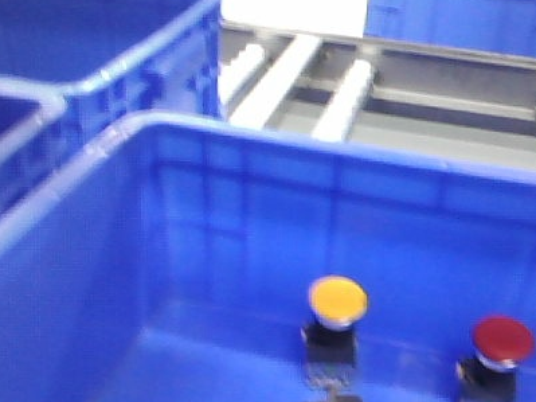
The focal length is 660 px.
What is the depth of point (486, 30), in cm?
113.5
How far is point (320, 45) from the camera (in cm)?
94.3
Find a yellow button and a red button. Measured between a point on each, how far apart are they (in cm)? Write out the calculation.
Yellow button: at (336, 297), depth ≈ 41.7 cm
Red button: at (503, 338), depth ≈ 39.9 cm
Offset in the image plane ≈ 10.3 cm
Depth offset = 41.7 - 39.9 = 1.8 cm
Straight-line distance = √(offset in the image plane² + depth offset²) = √(10.3² + 1.8²) = 10.5 cm
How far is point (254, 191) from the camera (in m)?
0.437
